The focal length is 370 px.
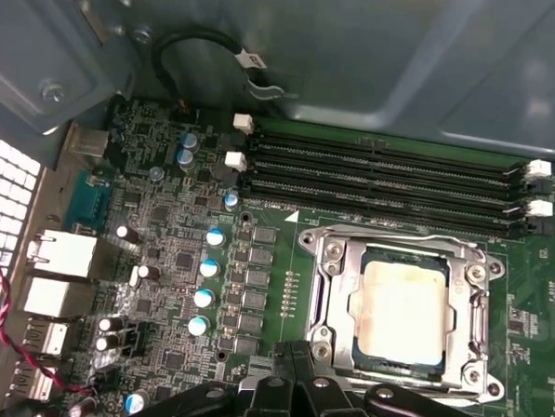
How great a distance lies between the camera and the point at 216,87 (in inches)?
7.16

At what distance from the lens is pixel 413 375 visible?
0.544 feet

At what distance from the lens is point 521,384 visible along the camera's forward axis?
0.562ft

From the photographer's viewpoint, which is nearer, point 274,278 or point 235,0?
point 235,0

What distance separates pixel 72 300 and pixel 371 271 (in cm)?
13.3

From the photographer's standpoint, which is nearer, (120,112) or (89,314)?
(89,314)

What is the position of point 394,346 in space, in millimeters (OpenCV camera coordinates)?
(52, 62, 165)

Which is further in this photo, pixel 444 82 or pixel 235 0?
pixel 444 82

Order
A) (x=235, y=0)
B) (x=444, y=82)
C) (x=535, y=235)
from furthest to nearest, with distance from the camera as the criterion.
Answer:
(x=535, y=235) > (x=444, y=82) > (x=235, y=0)

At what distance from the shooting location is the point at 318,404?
9.6 cm

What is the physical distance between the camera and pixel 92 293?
0.170 meters

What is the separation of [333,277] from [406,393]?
0.073 metres

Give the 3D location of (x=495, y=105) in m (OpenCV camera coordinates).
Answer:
(0.097, -0.046, 0.165)

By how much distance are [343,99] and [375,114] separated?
19 millimetres

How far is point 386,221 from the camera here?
18.7 centimetres

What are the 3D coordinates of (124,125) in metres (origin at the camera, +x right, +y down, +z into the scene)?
(-0.081, -0.044, 0.193)

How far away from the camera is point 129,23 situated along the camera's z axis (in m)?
0.141

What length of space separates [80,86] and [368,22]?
0.107 m

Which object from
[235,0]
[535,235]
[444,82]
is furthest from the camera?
[535,235]

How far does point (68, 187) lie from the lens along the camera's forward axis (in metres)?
0.167

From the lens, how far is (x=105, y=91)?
14.4 centimetres

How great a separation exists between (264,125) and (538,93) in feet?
0.403

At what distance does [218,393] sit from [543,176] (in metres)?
0.179
